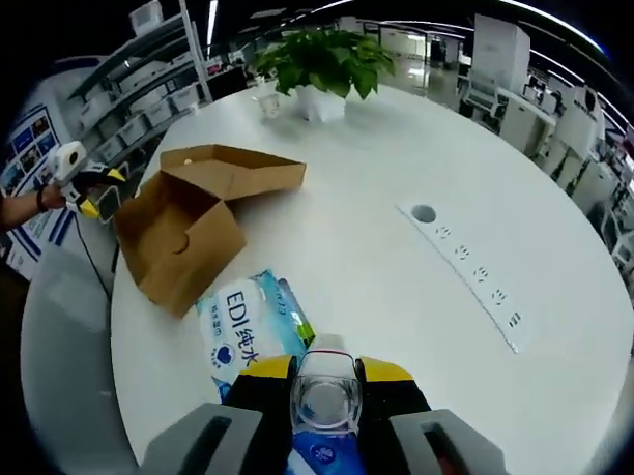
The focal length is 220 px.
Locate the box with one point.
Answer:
(196,223)

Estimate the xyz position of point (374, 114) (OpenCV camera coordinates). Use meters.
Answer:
(0.178, -0.401, 0.607)

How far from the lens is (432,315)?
0.22 m

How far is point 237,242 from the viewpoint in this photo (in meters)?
0.30

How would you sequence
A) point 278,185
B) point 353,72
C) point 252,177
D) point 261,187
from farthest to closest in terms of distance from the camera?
1. point 353,72
2. point 278,185
3. point 261,187
4. point 252,177

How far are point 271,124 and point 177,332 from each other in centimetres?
63.2

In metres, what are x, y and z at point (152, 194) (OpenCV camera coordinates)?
(-0.364, -0.105, 0.379)

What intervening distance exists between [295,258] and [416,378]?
0.692 ft

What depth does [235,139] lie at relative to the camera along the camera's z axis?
0.60 meters

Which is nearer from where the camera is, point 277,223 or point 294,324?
point 294,324

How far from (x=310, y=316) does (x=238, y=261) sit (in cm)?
13.4

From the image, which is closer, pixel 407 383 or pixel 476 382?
pixel 407 383

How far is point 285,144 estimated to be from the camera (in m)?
0.51

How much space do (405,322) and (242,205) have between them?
322mm

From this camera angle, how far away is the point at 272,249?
30.4cm

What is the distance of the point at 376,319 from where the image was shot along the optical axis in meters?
0.23

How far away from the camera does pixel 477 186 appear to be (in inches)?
13.77

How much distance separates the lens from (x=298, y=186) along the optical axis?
0.39 meters
